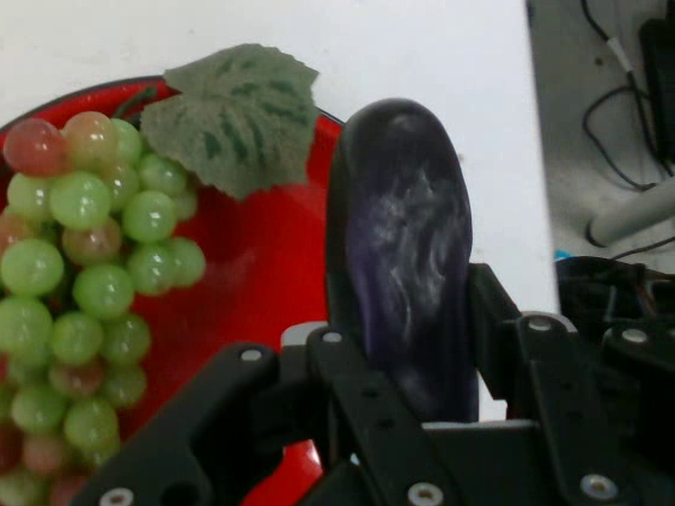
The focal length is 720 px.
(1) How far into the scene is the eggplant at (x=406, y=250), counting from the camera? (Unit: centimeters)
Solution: Looking through the camera, the eggplant at (x=406, y=250) is about 18.6 cm away.
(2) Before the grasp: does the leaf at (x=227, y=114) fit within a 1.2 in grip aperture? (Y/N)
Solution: N
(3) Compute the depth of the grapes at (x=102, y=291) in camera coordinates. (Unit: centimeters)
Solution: The z-distance from the camera to the grapes at (x=102, y=291) is 25.8 cm.
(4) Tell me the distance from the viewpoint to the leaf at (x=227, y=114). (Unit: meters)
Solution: The camera is separated from the leaf at (x=227, y=114) by 0.297 m.
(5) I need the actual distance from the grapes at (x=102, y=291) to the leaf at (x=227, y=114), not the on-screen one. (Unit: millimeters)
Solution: The real-world distance between the grapes at (x=102, y=291) and the leaf at (x=227, y=114) is approximately 89 mm.
